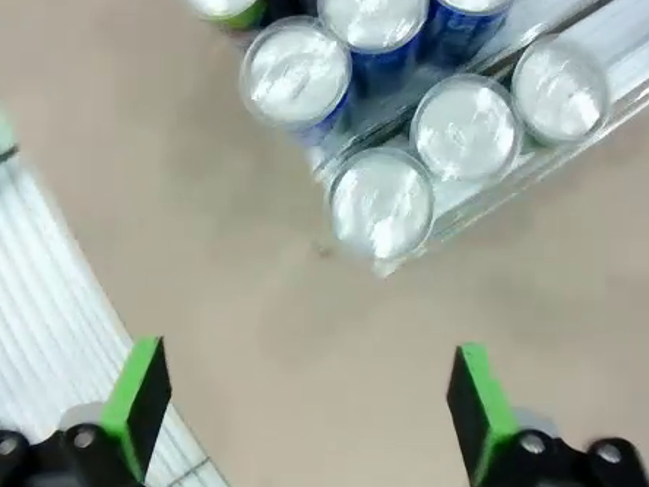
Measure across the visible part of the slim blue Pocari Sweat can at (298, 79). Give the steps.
Actual size ≈ 5.1 cm
Edge pixels: (273, 125), (325, 32)
Apparent size = √((325 − 273)² + (125 − 32)²) = 107 px
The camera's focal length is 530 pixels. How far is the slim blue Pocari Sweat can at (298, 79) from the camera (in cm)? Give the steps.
Depth = focal length × actual size ÷ apparent size = 530 × 5.1 ÷ 107 = 25.3 cm
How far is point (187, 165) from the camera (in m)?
0.406
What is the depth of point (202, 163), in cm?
40.4
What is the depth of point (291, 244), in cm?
39.5
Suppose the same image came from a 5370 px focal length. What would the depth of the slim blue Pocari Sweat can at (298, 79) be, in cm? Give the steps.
Depth = focal length × actual size ÷ apparent size = 5370 × 5.1 ÷ 107 = 256.0 cm
